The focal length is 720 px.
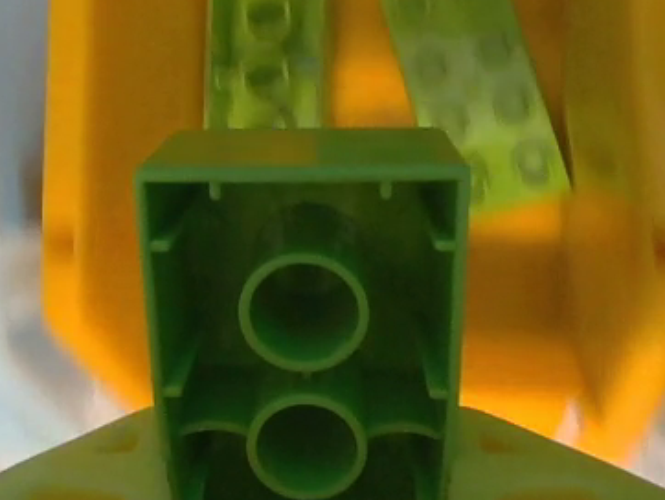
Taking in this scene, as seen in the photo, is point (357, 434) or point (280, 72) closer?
point (357, 434)

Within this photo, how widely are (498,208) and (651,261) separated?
0.06 m

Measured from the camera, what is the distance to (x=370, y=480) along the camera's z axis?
82mm

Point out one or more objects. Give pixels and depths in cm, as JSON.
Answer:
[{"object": "green brick", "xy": [302, 340], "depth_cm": 7.3}, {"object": "orange-yellow bin", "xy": [642, 102], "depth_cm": 12.4}]

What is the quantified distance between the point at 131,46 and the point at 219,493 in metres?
0.11

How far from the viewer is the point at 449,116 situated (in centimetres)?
18.1

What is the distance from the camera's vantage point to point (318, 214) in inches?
2.91

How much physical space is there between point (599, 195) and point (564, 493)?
0.10 meters

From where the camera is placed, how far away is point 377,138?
7.5 cm

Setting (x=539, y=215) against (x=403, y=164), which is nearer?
(x=403, y=164)

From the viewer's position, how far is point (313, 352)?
0.234 feet

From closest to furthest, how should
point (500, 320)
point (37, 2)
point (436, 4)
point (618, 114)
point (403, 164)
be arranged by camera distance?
point (403, 164)
point (618, 114)
point (37, 2)
point (436, 4)
point (500, 320)

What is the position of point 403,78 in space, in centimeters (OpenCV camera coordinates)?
(1.8, -4.4, 18.3)

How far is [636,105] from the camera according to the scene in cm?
12.7

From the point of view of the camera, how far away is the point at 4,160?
148mm

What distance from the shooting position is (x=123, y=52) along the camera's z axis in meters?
0.15

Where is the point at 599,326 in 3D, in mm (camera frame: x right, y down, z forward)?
(58, 16, 160)
